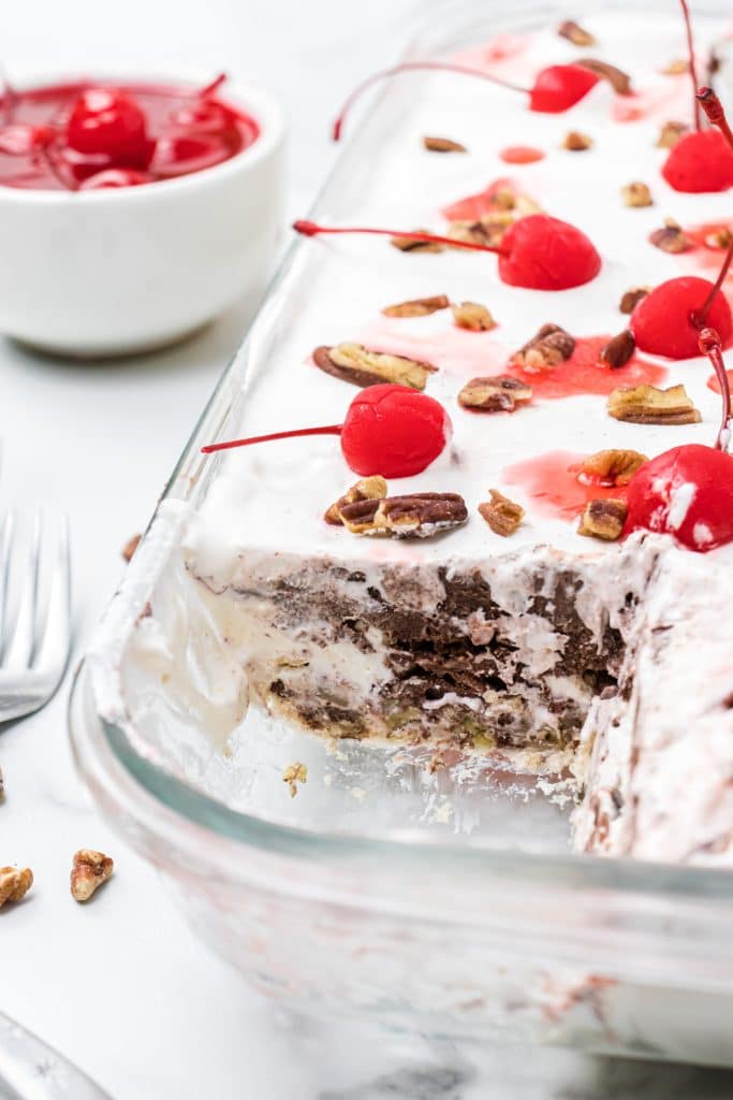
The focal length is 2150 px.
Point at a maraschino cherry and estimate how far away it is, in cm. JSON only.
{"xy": [516, 250], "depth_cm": 38.1}
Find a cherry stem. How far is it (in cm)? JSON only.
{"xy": [392, 232], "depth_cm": 39.3}
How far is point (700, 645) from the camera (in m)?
0.302
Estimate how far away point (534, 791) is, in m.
0.339
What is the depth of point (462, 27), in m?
0.493
